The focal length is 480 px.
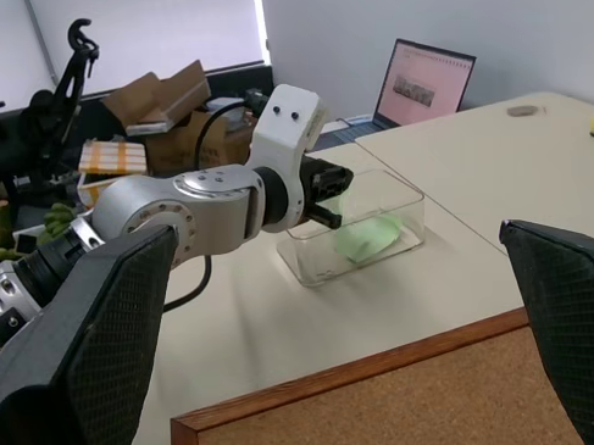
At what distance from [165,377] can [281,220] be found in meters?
0.156

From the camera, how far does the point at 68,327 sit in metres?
0.064

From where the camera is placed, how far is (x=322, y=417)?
32.7cm

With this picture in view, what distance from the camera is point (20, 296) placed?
274 millimetres

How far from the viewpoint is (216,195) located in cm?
31.4

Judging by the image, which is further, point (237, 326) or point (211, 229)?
point (237, 326)

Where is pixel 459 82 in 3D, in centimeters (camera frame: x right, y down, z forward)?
(35.9, -31.1, 104.6)

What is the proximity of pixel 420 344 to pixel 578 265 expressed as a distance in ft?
1.010

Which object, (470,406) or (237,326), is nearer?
(470,406)

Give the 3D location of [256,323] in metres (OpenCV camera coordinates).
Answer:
(-0.036, 0.089, 0.430)

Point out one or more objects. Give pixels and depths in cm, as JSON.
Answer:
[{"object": "box", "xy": [370, 235], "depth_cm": 49.7}]

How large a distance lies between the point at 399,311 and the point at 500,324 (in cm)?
8.3

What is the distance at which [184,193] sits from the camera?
30.6 cm

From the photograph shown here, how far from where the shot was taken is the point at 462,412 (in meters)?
0.315

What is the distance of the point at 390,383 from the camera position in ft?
1.127

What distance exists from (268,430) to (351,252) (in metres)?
0.209

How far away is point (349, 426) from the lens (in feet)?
1.043
